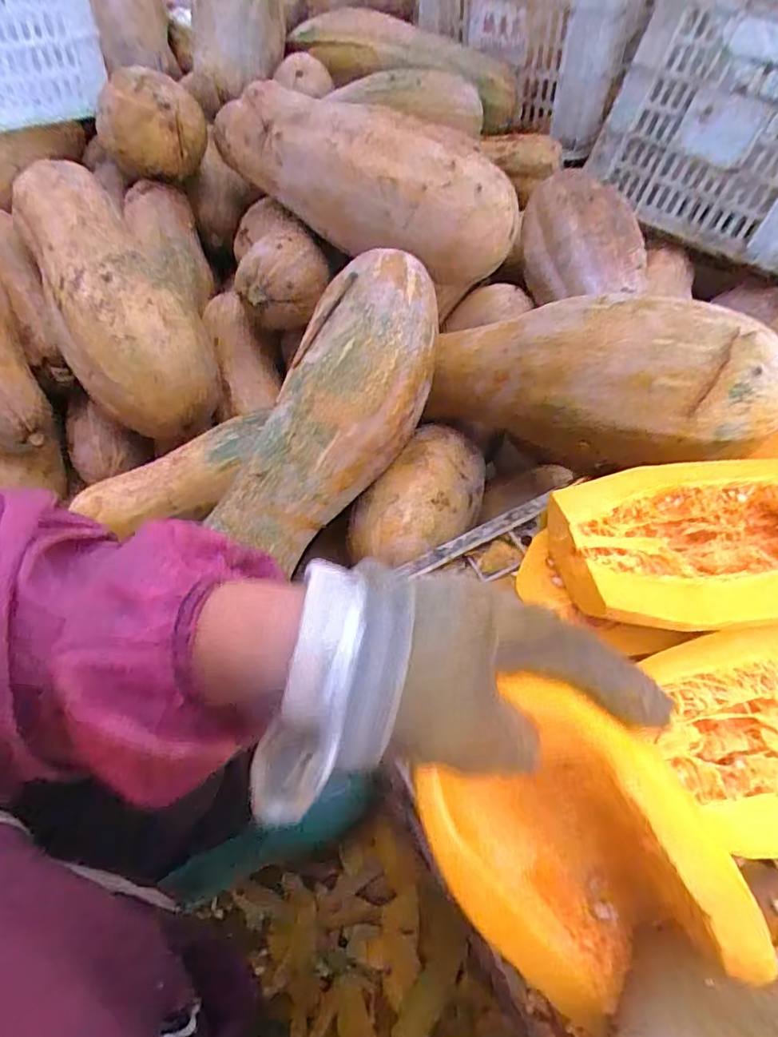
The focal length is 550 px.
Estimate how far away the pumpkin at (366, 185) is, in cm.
59.4
